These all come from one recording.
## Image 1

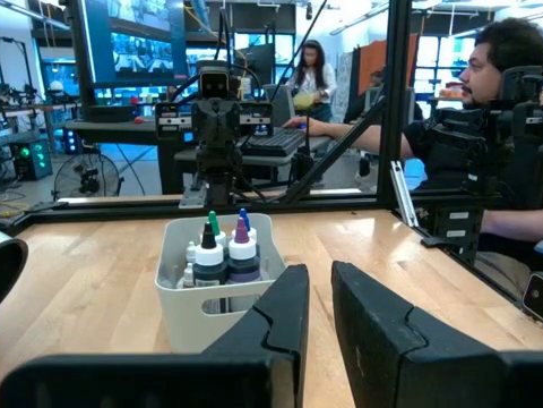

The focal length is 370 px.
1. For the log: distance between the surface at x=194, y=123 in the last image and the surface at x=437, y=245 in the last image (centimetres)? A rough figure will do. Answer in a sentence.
The distance of the surface at x=194, y=123 in the last image from the surface at x=437, y=245 in the last image is about 44 centimeters.
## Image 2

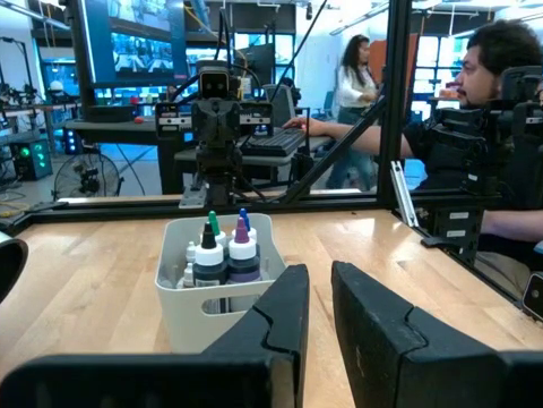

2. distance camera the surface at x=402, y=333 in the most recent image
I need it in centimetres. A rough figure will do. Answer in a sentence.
The distance between the camera and the surface at x=402, y=333 in the most recent image comes out to 6 centimeters.
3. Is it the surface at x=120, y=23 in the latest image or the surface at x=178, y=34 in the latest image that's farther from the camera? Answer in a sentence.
When the surface at x=120, y=23 in the latest image and the surface at x=178, y=34 in the latest image are compared by camera distance, the farther is the surface at x=178, y=34 in the latest image.
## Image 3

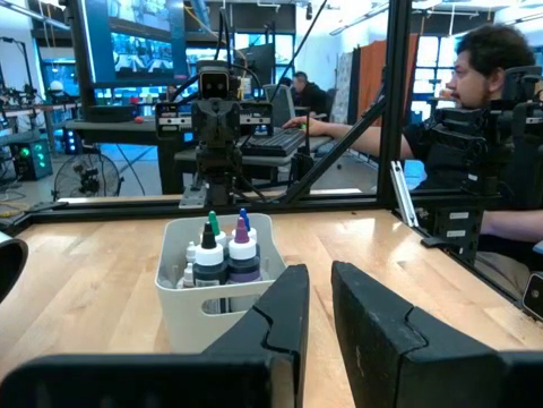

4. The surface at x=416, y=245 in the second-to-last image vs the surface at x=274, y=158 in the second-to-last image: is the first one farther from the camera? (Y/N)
N
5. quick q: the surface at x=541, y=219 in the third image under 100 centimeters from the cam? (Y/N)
Y
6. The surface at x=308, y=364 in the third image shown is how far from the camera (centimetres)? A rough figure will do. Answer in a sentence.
The distance between the camera and the surface at x=308, y=364 in the third image shown comes out to 36 centimeters.
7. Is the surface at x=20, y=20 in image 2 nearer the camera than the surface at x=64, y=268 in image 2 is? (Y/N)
N
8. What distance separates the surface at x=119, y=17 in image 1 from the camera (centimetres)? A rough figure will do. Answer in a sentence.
Along the camera's viewing axis, the surface at x=119, y=17 in image 1 is 129 centimeters out.
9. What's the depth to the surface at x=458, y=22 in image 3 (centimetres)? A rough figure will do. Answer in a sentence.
The surface at x=458, y=22 in image 3 is at a depth of 449 centimeters.
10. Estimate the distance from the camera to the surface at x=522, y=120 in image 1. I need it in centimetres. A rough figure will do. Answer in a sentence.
Along the camera's viewing axis, the surface at x=522, y=120 in image 1 is 62 centimeters out.
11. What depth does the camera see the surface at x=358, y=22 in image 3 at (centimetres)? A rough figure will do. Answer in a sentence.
The camera is separated from the surface at x=358, y=22 in image 3 by 443 centimeters.
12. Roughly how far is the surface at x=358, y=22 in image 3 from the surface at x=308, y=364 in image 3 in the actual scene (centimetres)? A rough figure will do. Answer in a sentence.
The straight-line distance between the surface at x=358, y=22 in image 3 and the surface at x=308, y=364 in image 3 is 482 centimeters.
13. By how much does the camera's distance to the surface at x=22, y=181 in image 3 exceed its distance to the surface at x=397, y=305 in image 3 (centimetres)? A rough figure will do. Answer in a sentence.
The depth of the surface at x=22, y=181 in image 3 minus the depth of the surface at x=397, y=305 in image 3 comes out to 404 centimeters.
